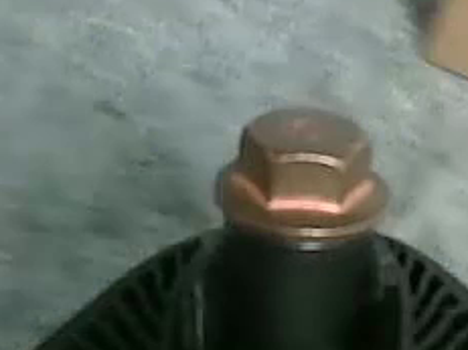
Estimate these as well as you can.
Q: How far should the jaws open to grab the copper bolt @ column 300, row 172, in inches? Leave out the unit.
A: 0.8
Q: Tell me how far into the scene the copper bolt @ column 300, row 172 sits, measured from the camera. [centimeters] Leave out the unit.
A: 10.7
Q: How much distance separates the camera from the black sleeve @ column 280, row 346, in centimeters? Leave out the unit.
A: 11.3
